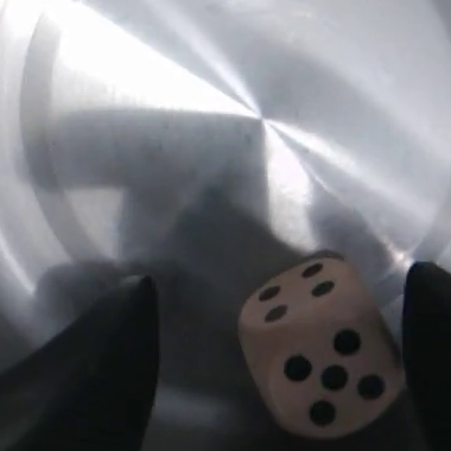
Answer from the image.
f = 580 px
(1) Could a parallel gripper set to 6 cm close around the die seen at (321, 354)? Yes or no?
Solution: yes
